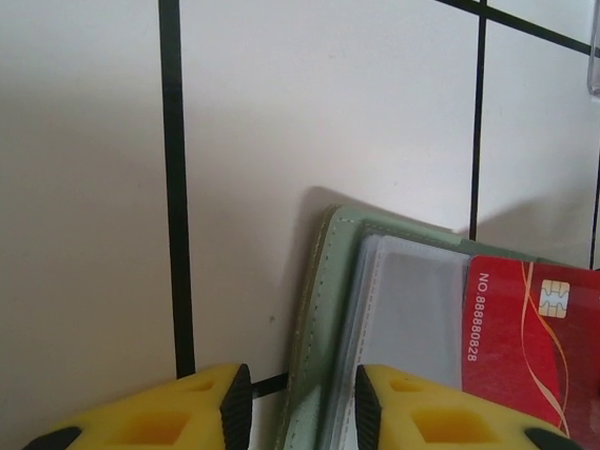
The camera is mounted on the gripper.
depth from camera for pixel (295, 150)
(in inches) 3.8
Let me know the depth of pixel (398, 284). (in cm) 10.3
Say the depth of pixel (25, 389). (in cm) 6.9
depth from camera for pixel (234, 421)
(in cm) 7.8
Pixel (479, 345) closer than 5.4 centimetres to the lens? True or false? false
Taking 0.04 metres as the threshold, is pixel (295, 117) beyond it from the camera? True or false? true
